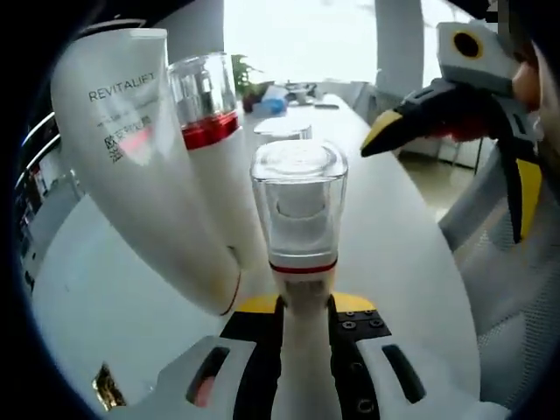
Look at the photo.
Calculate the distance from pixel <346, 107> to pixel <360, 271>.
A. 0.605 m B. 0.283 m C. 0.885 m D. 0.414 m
C
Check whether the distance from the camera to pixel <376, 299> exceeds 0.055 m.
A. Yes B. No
A
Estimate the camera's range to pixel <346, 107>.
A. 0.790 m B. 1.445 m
A
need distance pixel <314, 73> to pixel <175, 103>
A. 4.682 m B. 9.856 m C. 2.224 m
C
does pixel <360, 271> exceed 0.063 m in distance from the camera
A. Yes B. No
A
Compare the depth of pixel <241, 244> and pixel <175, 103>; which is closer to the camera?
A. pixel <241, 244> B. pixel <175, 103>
B
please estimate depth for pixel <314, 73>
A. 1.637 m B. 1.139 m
A
